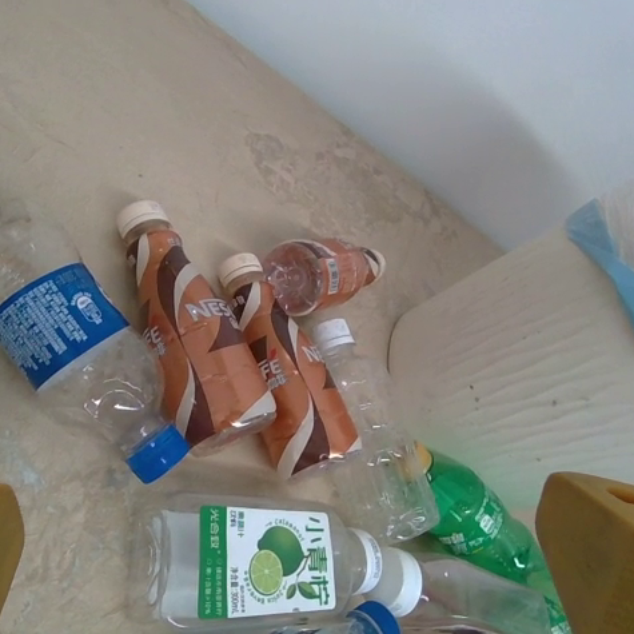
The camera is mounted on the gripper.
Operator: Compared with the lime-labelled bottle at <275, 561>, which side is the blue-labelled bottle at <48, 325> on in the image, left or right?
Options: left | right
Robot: left
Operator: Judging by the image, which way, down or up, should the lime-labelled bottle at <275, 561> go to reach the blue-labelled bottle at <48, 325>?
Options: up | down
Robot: up
